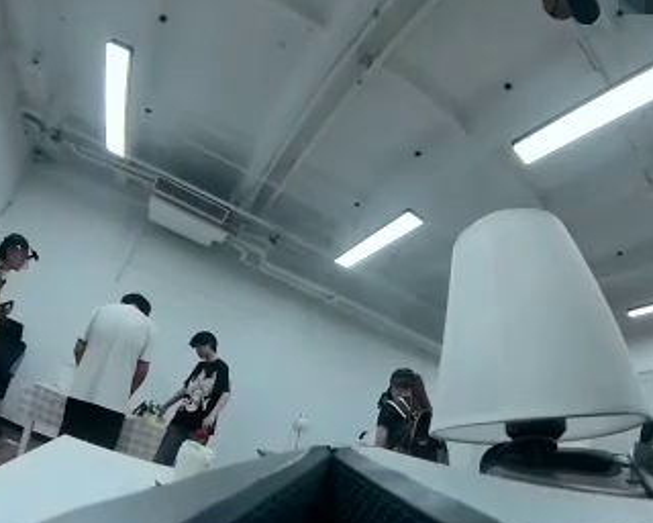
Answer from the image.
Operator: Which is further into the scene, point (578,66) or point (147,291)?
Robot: Point (147,291).
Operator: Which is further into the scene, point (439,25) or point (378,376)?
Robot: Point (378,376).
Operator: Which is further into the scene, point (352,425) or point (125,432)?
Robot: Point (352,425).
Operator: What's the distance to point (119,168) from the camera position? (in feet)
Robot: About 10.0 feet.
